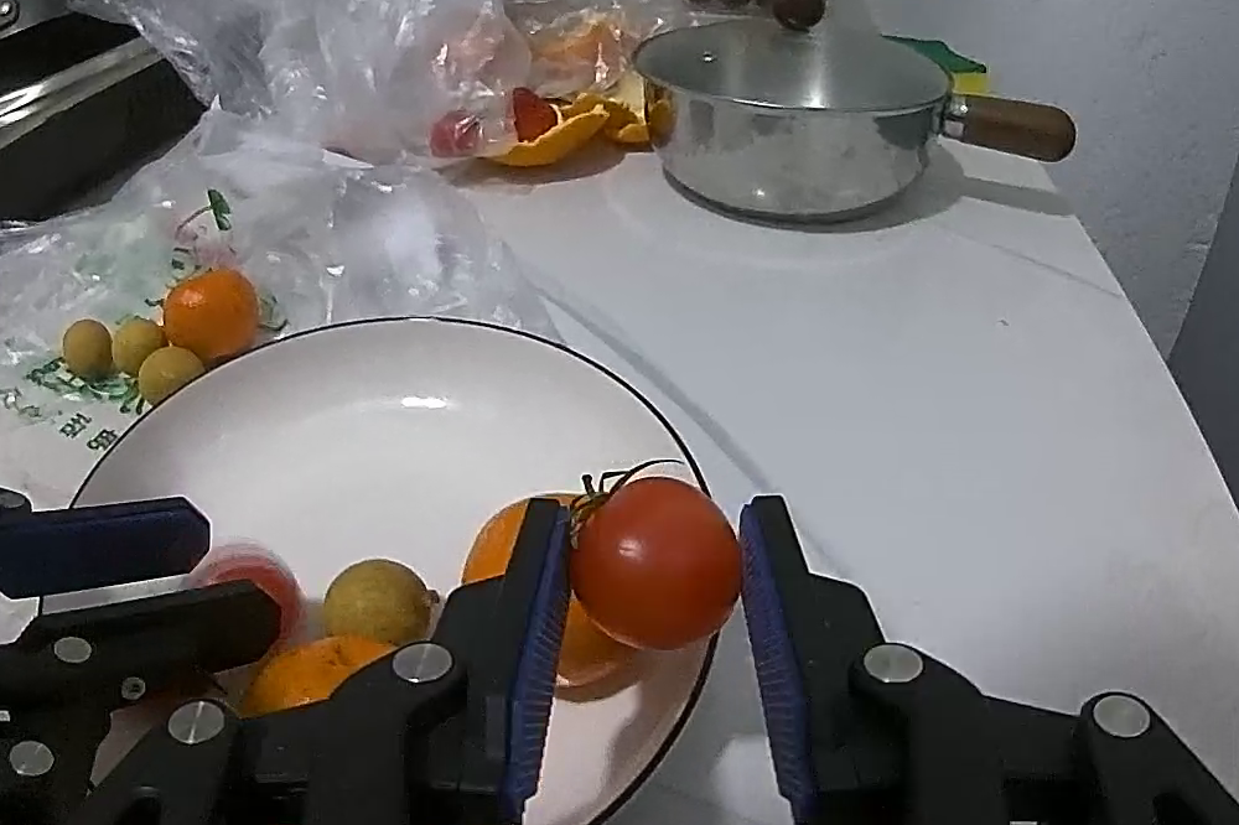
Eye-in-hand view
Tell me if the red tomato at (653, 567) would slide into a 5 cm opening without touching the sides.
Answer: yes
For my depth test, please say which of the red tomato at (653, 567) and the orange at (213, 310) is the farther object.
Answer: orange
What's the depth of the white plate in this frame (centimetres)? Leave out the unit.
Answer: 22.4
